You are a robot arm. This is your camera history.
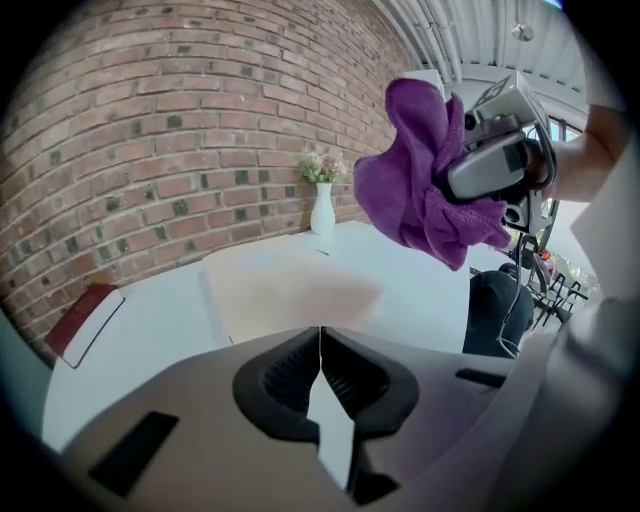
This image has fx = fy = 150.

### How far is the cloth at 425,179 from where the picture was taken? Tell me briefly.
Its depth is about 7.5 centimeters.

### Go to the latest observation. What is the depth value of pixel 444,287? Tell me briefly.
Its depth is about 34.7 centimeters.

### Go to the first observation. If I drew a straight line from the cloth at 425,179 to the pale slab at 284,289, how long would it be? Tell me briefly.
It comes to 22.3 centimeters.

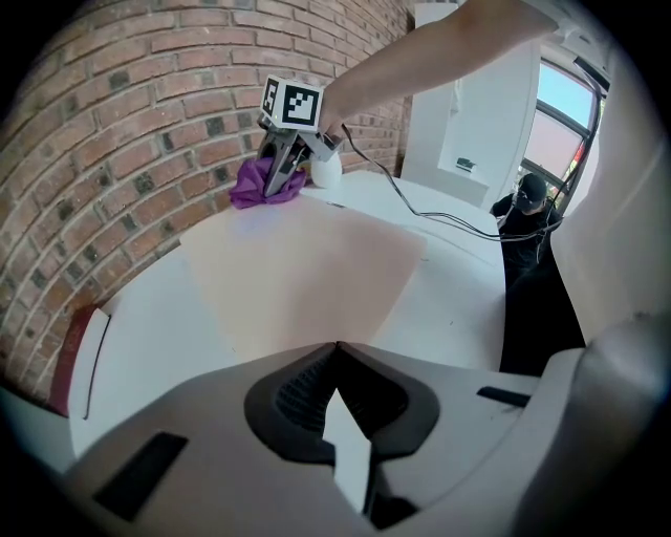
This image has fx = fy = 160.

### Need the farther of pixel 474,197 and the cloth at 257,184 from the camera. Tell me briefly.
That's pixel 474,197.

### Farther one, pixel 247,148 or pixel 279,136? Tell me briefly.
Pixel 247,148.

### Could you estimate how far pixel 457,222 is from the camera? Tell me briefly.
Around 37.5 centimeters.

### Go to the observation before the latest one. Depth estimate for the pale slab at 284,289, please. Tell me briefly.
I'd estimate 23.4 centimeters.

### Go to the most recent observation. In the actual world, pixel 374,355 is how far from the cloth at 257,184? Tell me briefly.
Around 28.4 centimeters, point to point.

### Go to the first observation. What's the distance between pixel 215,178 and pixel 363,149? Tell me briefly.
About 80.2 centimeters, straight-line.

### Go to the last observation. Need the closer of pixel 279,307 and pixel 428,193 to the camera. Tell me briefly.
Pixel 279,307.

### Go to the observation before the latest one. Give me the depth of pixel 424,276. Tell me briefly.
Somewhere near 39.3 centimeters.

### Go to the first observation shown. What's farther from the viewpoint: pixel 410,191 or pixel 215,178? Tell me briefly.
Pixel 215,178, it's more distant.

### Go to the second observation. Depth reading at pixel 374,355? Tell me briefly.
Somewhere near 8.3 centimeters.

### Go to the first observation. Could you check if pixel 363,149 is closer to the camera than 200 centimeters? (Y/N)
Y.

